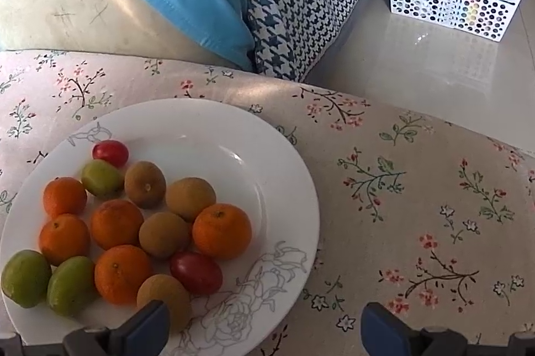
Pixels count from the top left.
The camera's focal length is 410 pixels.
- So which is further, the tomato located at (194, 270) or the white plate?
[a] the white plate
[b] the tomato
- [a]
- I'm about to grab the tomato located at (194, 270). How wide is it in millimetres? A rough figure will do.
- 20 millimeters.
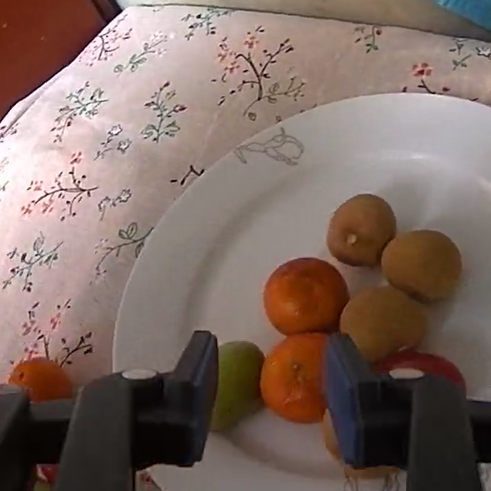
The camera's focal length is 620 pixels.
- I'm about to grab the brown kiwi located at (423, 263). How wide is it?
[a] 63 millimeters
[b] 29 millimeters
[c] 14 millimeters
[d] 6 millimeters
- [b]
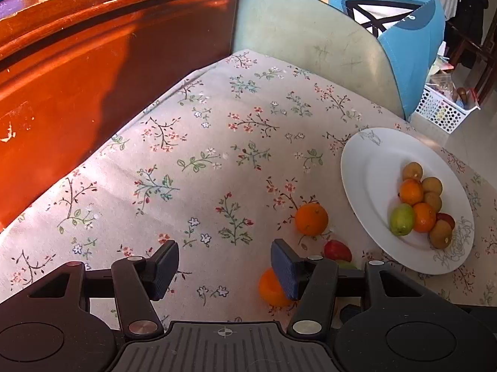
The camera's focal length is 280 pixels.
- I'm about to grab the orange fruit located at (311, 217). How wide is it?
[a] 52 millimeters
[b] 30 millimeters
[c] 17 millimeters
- [b]
